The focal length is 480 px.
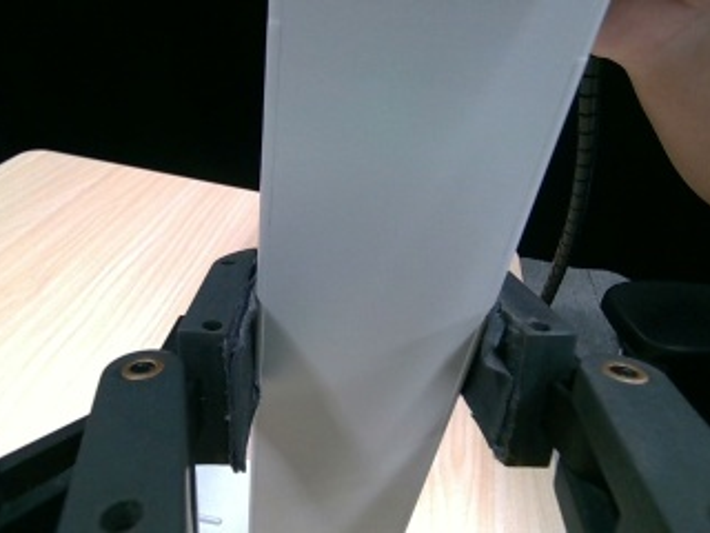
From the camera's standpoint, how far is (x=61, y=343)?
0.341 metres

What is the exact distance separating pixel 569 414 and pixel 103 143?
56.61 inches

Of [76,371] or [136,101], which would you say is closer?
[76,371]

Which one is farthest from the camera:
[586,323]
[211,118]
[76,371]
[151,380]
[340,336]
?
[586,323]

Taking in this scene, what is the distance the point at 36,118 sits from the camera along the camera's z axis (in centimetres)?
127.7

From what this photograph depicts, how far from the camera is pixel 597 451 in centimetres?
6.4

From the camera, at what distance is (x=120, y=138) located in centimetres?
124.2

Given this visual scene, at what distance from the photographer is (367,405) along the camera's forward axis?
0.097m

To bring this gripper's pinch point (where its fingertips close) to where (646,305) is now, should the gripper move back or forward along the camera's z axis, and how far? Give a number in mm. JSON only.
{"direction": "forward", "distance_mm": 326}

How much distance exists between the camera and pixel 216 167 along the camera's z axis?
1218 mm

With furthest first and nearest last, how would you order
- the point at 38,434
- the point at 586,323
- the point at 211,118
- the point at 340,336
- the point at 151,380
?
the point at 586,323
the point at 211,118
the point at 38,434
the point at 340,336
the point at 151,380

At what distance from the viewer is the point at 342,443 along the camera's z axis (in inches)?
4.11

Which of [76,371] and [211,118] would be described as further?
[211,118]

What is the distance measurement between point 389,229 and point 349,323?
0.064ft

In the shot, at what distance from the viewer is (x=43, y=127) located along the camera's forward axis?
4.220 ft

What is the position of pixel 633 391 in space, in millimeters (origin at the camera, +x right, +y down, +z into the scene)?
(38, 17, 68)

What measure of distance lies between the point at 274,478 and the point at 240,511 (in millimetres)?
168

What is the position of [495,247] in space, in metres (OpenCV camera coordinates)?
(0.022, -0.003, 0.080)

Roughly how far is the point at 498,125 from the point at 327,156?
0.025 metres

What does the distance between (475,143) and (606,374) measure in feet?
0.125

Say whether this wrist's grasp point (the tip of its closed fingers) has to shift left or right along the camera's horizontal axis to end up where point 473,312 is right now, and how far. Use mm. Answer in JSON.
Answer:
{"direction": "right", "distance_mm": 21}

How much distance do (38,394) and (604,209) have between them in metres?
1.214

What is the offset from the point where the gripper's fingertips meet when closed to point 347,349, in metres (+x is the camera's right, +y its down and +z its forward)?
(-0.001, 0.008, -0.024)

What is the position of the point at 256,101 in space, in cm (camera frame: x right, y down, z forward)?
(-23.0, -38.3, 110.0)

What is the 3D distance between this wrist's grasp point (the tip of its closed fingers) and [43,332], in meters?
0.335

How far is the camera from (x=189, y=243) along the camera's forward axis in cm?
46.0

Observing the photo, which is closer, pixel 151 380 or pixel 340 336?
pixel 151 380
